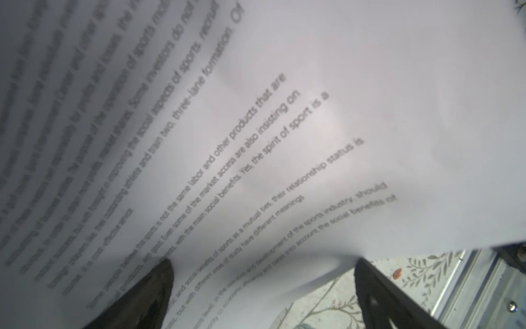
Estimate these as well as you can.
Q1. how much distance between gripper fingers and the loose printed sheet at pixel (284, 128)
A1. 69 millimeters

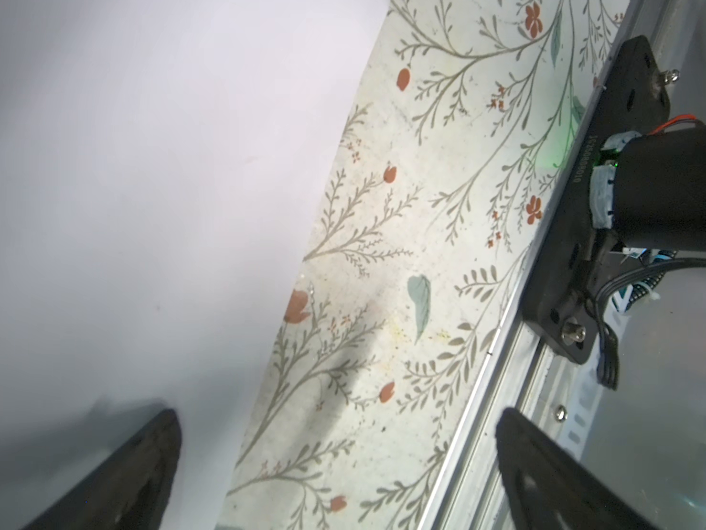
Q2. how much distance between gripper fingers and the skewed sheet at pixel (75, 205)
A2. 90 millimeters

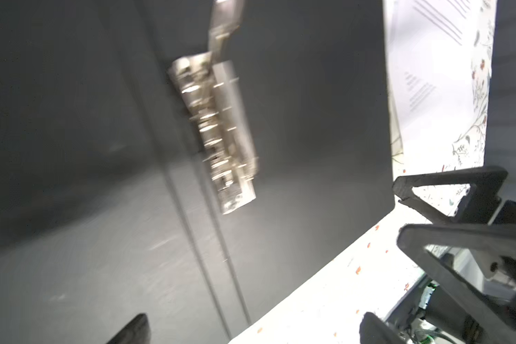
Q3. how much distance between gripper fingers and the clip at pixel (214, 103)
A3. 130 millimeters

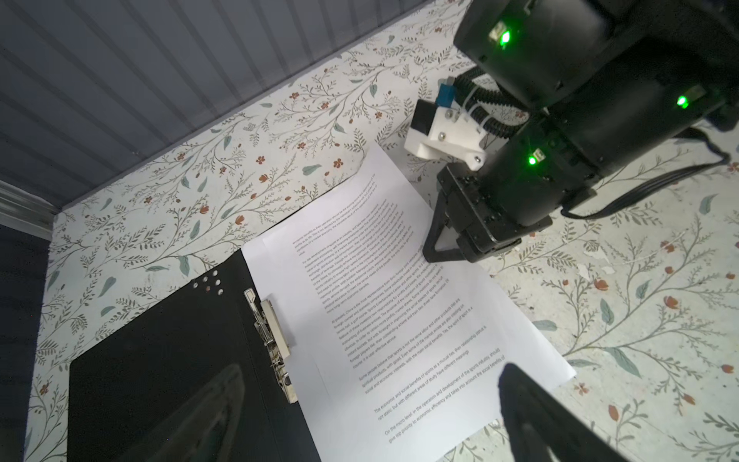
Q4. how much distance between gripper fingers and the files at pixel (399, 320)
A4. 203 millimeters

